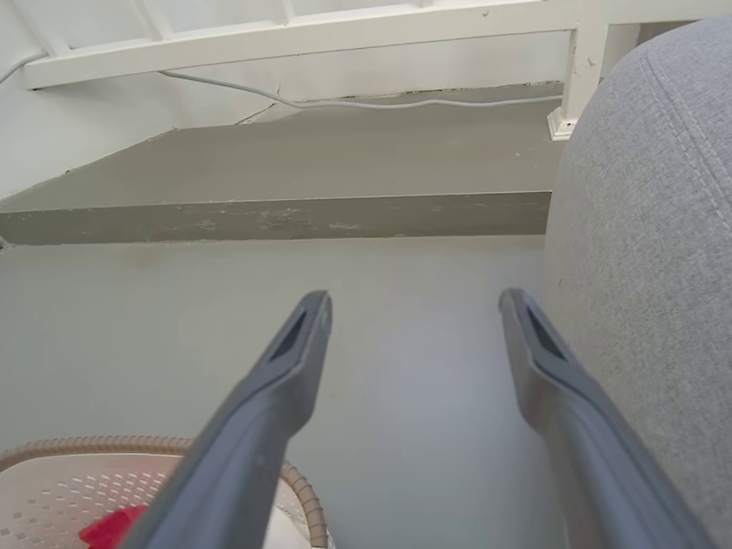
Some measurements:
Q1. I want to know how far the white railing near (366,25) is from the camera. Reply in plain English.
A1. I'd say 54.0 cm.

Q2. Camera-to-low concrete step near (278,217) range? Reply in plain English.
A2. That's 64.2 cm.

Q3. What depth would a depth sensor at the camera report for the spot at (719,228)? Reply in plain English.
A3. Around 13.5 cm.

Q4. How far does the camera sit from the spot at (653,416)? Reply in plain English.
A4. Somewhere near 13.9 cm.

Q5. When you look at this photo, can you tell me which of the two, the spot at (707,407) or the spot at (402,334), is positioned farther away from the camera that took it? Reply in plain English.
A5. The spot at (402,334) sits farther back.

